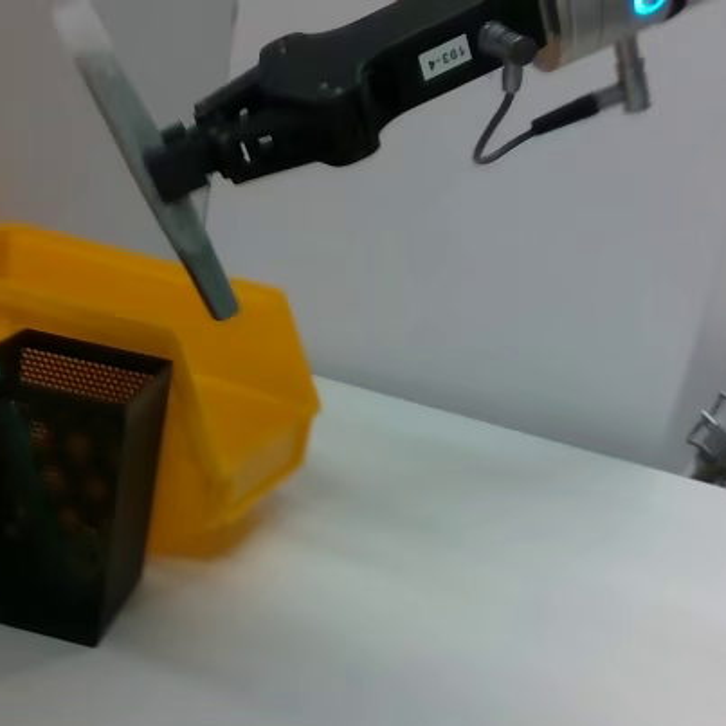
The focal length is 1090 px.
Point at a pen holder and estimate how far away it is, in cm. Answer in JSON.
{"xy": [56, 433], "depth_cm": 43.0}
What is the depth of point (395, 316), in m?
0.903
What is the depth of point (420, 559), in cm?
59.7
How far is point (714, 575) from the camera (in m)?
0.644
